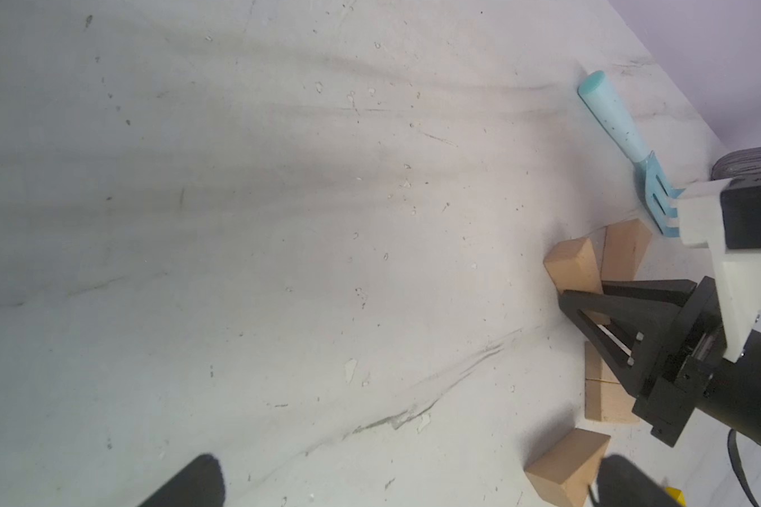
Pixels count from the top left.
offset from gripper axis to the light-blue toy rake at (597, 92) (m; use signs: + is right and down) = +0.17, -0.06
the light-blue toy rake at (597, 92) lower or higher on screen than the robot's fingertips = higher
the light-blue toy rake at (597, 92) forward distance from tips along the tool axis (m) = 0.32
